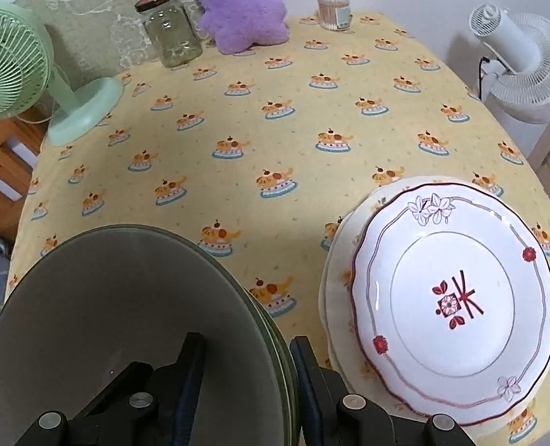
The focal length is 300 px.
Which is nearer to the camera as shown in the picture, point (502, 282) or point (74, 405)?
point (74, 405)

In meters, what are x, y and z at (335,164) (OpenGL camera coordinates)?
(0.063, 0.061, -0.305)

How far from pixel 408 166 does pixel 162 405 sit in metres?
0.302

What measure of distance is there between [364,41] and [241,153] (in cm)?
31.8

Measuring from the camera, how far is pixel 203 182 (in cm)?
31.8

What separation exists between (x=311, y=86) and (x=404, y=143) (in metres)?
0.149

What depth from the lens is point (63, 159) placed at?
400 mm

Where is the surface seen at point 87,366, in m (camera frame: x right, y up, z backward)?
(-0.085, -0.064, -0.108)

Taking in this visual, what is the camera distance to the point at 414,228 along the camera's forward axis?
218 mm

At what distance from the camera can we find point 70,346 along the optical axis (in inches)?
4.11

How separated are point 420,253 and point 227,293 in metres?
0.183

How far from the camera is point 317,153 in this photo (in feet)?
1.033

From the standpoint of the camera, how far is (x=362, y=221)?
22.3 centimetres

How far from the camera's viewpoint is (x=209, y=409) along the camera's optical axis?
0.328 ft

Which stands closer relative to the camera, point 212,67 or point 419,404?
point 419,404

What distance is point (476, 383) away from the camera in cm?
15.7

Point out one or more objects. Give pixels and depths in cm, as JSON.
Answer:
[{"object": "yellow tablecloth", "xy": [296, 126], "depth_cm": 34.1}]

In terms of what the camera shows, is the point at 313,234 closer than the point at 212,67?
Yes
